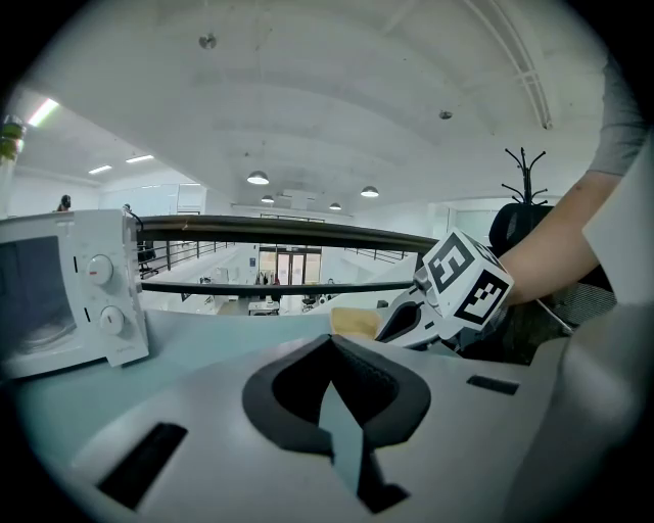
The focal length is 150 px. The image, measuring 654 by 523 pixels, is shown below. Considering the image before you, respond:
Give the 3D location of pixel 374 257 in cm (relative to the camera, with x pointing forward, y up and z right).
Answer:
(541.9, 6.2, 169.0)

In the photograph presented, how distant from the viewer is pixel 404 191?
4536mm

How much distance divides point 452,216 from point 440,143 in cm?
215.2

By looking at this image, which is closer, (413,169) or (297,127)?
(297,127)

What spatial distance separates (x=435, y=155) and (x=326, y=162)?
10.332 feet

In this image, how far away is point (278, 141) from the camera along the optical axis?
130.79 inches

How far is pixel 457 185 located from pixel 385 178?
2.585 m

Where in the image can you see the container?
(356, 323)

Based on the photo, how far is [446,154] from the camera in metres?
2.852

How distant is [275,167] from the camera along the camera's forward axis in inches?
176.60

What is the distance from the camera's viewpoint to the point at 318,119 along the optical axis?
8.654 feet

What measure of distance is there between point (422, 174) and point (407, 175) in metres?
0.564

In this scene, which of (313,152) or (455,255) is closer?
(455,255)

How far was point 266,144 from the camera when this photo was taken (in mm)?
3384

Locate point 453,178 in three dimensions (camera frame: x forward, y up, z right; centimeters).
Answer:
(297.2, 204.8, 315.0)

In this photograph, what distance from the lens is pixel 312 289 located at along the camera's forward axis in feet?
1.822

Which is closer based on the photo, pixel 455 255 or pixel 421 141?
pixel 455 255

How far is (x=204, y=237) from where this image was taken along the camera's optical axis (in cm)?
39.2
